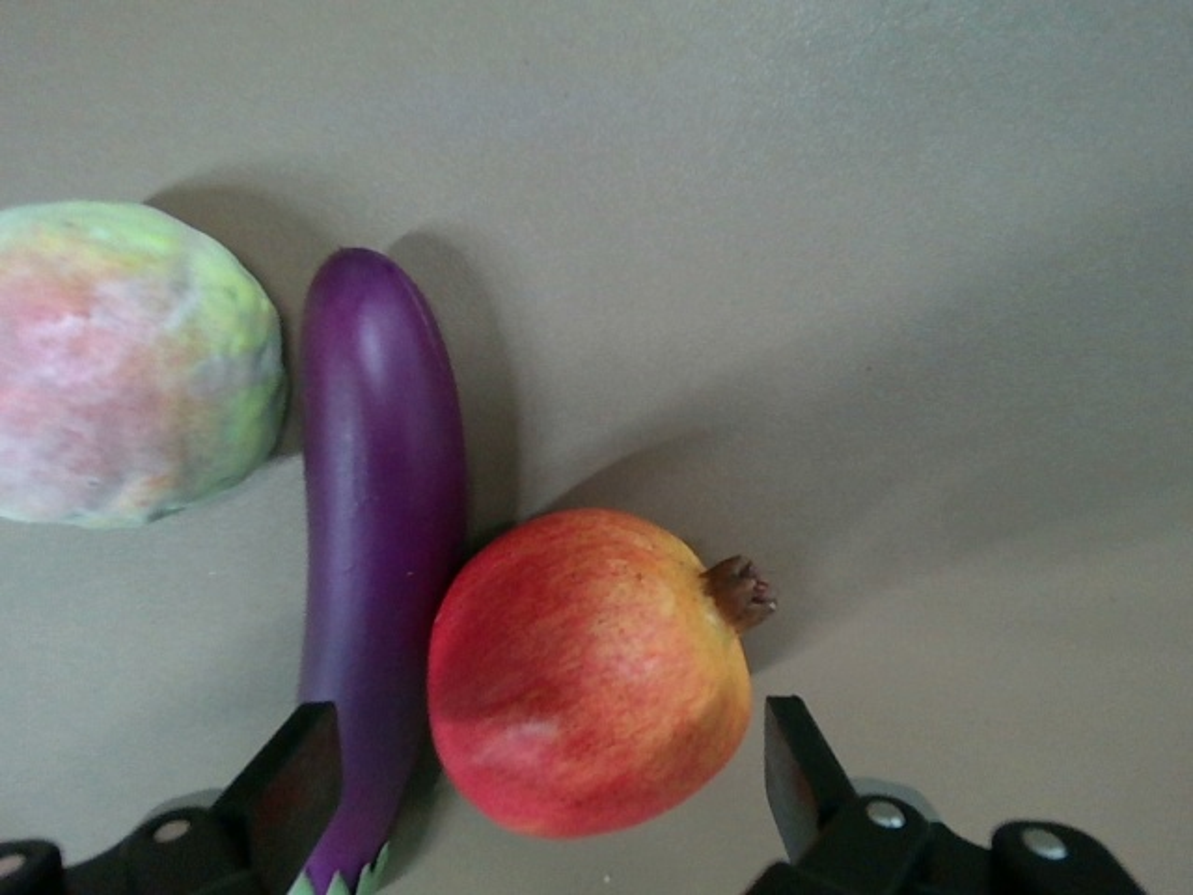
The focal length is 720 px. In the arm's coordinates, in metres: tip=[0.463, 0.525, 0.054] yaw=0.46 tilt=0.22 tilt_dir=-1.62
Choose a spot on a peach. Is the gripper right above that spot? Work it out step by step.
Peach: pixel (133, 364)
Going straight down, the gripper lands at: (553, 713)
Gap right in the picture ~ -0.078 m
Gap up in the picture ~ 0.081 m
Picture right, in the arm's axes = (cos(yaw), sin(yaw)) = (cos(0.46), sin(0.46)) = (0.896, 0.444)
Picture up, in the arm's axes = (-sin(yaw), cos(yaw)) = (-0.444, 0.896)
Move = gap right * picture right + gap up * picture up = -0.078 * (0.896, 0.444) + 0.081 * (-0.444, 0.896) = (-0.106, 0.038) m
Target = tip + move = (0.463, 0.525) + (-0.106, 0.038) = (0.357, 0.563) m
Distance to move = sqrt((-0.106)**2 + 0.038**2) = 0.113 m
Lined up (within 0.02 m)? 0.113 >= 0.02, so no
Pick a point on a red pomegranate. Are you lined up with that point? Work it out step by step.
Red pomegranate: pixel (586, 670)
Going straight down, the gripper lands at: (553, 713)
Gap right in the picture ~ 0.009 m
Gap up in the picture ~ 0.021 m
Picture right, in the arm's axes = (cos(yaw), sin(yaw)) = (cos(0.46), sin(0.46)) = (0.896, 0.444)
Picture up, in the arm's axes = (-sin(yaw), cos(yaw)) = (-0.444, 0.896)
Move = gap right * picture right + gap up * picture up = 0.009 * (0.896, 0.444) + 0.021 * (-0.444, 0.896) = (-0.001, 0.023) m
Target = tip + move = (0.463, 0.525) + (-0.001, 0.023) = (0.462, 0.548) m
Distance to move = sqrt((-0.001)**2 + 0.023**2) = 0.023 m
Lined up (within 0.02 m)? 0.023 >= 0.02, so no
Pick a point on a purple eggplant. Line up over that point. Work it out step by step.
Purple eggplant: pixel (383, 523)
Going straight down, the gripper lands at: (553, 713)
Gap right in the picture ~ -0.039 m
Gap up in the picture ~ 0.043 m
Picture right, in the arm's axes = (cos(yaw), sin(yaw)) = (cos(0.46), sin(0.46)) = (0.896, 0.444)
Picture up, in the arm's axes = (-sin(yaw), cos(yaw)) = (-0.444, 0.896)
Move = gap right * picture right + gap up * picture up = -0.039 * (0.896, 0.444) + 0.043 * (-0.444, 0.896) = (-0.054, 0.021) m
Target = tip + move = (0.463, 0.525) + (-0.054, 0.021) = (0.409, 0.546) m
Distance to move = sqrt((-0.054)**2 + 0.021**2) = 0.058 m
Lined up before moving (within 0.02 m)? 0.058 >= 0.02, so no
